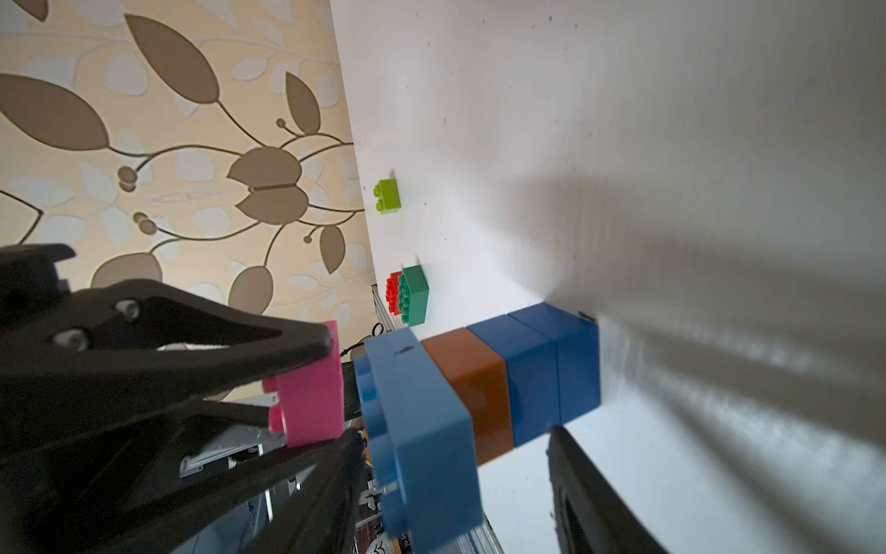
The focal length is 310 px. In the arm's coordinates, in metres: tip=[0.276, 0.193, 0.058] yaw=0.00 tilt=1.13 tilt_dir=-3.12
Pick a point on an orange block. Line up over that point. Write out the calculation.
Orange block: at (472, 366)
Where the gripper would land: (584, 387)
Gap right in the image ≈ -0.004 m
Gap up in the image ≈ 0.025 m
Image right, in the arm's axes = (cos(yaw), sin(yaw)) = (cos(0.00), sin(0.00)) = (1.000, 0.000)
Image up, in the arm's axes = (-sin(yaw), cos(yaw)) = (0.000, 1.000)
Move = gap right × image right + gap up × image up = -0.004 × (1.000, 0.000) + 0.025 × (0.000, 1.000) = (-0.004, 0.025) m
New position = tip + move = (0.276, 0.193) + (-0.004, 0.025) = (0.272, 0.218) m
Length of the move = √((-0.004)² + 0.025²) = 0.025 m
Lined up before the move (within 0.02 m)? 0.025 ≥ 0.02, so no
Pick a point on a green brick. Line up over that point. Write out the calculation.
Green brick: at (386, 191)
Where the gripper would land: (584, 387)
Gap right in the image ≈ -0.274 m
Gap up in the image ≈ 0.007 m
Image right, in the arm's axes = (cos(yaw), sin(yaw)) = (cos(0.00), sin(0.00)) = (1.000, 0.000)
Image up, in the arm's axes = (-sin(yaw), cos(yaw)) = (0.000, 1.000)
Move = gap right × image right + gap up × image up = -0.274 × (1.000, 0.000) + 0.007 × (0.000, 1.000) = (-0.274, 0.007) m
New position = tip + move = (0.276, 0.193) + (-0.274, 0.007) = (0.002, 0.200) m
Length of the move = √((-0.274)² + 0.007²) = 0.274 m
Lined up before the move (within 0.02 m)? 0.274 ≥ 0.02, so no
